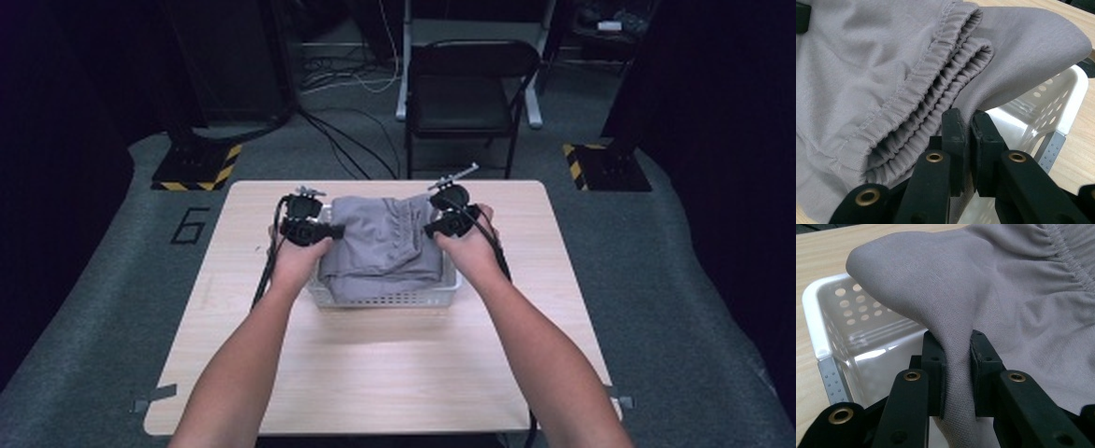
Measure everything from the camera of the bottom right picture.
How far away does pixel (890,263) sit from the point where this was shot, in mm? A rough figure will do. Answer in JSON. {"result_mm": 94}
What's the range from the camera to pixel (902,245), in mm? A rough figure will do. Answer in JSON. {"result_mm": 101}
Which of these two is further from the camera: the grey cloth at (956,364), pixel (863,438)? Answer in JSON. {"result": "grey cloth at (956,364)"}
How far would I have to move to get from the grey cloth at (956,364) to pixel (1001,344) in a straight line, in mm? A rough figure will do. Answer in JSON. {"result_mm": 64}
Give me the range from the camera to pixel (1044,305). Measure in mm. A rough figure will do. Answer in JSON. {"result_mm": 167}
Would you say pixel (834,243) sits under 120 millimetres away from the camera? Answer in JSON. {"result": false}
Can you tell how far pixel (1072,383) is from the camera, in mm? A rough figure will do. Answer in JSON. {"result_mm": 147}
